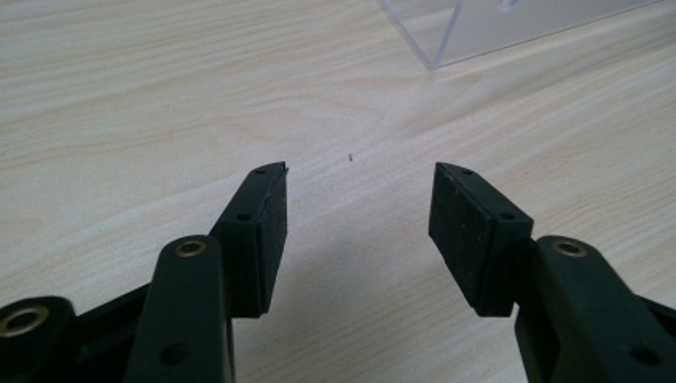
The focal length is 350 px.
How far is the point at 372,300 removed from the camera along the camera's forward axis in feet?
0.413

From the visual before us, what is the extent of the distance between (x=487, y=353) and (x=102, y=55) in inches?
8.41

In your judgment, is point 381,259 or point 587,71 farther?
point 587,71

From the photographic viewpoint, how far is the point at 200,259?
68 millimetres

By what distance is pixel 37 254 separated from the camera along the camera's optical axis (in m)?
0.124

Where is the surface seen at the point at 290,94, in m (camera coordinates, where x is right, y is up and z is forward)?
(-0.022, 0.046, 0.166)

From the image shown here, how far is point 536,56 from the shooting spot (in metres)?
0.192

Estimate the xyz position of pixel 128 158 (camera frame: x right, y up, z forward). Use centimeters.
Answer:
(-8.7, 1.3, 14.4)

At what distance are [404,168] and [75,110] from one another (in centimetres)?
14.8

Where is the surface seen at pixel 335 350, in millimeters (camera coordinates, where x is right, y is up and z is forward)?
(0, -54, 117)

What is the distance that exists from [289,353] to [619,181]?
0.165 meters

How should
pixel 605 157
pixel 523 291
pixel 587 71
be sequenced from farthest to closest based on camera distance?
pixel 587 71
pixel 605 157
pixel 523 291

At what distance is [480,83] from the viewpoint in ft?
0.589

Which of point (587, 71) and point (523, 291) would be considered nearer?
point (523, 291)

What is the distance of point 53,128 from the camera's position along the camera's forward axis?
147 millimetres

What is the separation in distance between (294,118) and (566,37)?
169 millimetres

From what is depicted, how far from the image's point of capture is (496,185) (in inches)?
6.01

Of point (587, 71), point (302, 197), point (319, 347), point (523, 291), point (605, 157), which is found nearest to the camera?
point (523, 291)

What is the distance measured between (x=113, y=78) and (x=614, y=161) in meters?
0.241

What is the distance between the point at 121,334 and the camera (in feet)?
0.213

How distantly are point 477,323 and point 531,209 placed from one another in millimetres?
57

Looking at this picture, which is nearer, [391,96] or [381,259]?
[381,259]

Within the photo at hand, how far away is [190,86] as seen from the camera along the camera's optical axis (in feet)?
0.535
